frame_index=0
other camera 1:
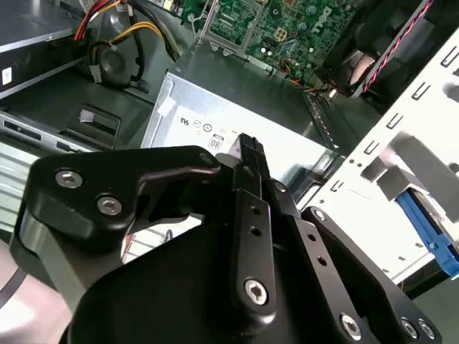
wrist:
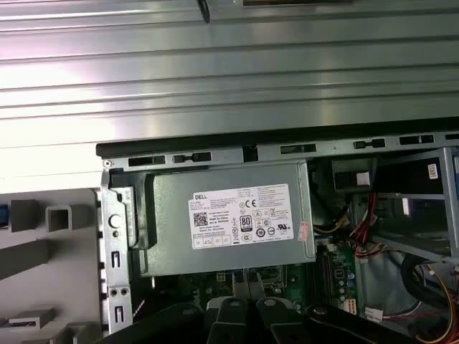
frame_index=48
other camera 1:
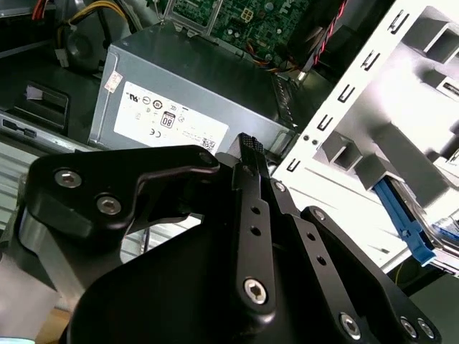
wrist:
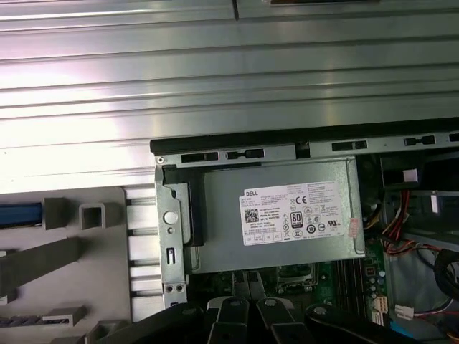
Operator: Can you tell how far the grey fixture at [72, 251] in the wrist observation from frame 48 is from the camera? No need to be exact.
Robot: about 0.35 m
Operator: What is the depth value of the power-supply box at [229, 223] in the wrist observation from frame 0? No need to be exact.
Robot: about 0.22 m
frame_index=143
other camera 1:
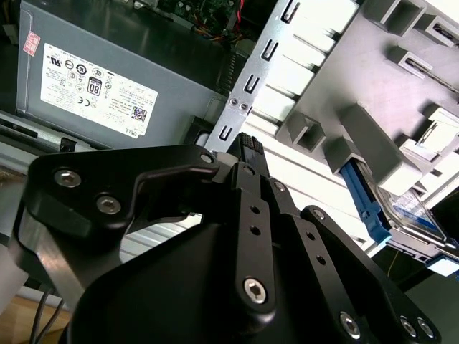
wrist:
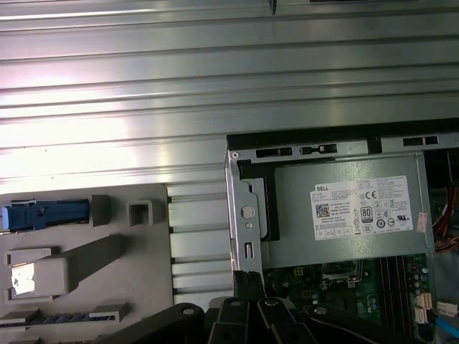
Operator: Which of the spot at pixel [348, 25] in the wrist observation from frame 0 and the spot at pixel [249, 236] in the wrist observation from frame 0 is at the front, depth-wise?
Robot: the spot at pixel [249, 236] in the wrist observation from frame 0
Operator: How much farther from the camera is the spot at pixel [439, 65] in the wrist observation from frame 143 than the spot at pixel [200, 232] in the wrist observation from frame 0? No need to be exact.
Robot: 0.18 m
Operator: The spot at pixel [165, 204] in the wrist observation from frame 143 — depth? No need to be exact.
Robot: about 0.37 m
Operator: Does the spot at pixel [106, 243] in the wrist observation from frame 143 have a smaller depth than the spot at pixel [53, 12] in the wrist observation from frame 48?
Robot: yes
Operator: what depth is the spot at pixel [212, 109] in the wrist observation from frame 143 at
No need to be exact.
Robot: about 0.38 m
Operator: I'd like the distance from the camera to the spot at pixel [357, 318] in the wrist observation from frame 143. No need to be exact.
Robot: about 0.10 m
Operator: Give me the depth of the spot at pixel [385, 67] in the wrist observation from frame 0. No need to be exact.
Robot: about 0.39 m
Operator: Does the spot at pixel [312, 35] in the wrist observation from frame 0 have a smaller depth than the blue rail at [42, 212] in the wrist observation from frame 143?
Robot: no
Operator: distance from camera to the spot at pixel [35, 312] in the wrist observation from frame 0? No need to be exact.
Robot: about 0.34 m
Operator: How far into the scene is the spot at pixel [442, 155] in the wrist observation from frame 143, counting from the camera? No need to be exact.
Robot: about 0.23 m
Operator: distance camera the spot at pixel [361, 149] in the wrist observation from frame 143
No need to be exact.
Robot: about 0.21 m
